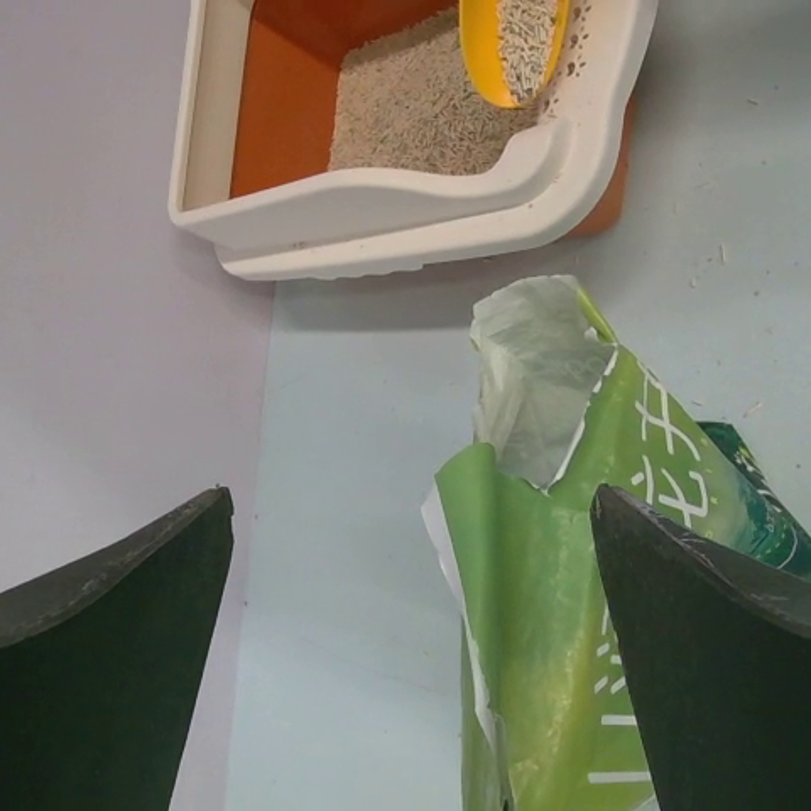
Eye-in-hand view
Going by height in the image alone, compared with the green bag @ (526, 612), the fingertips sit higher.
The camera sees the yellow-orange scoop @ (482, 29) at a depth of 367 mm.
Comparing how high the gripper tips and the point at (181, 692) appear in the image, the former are higher.
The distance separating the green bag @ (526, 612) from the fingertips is 100 mm.
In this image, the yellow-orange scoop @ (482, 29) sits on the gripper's right.
